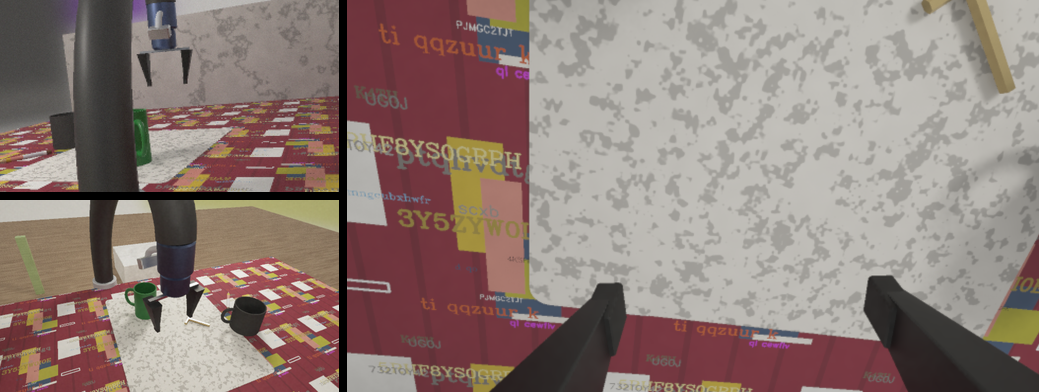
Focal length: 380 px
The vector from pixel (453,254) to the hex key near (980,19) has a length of 35.1 centimeters.
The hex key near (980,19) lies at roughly 19.8 centimeters from the camera.
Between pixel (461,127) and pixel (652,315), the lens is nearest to pixel (461,127).
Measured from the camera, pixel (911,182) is 24.3 centimeters away.
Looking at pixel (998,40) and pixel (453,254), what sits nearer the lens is pixel (998,40).
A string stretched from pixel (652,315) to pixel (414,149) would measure 18.5 centimeters.
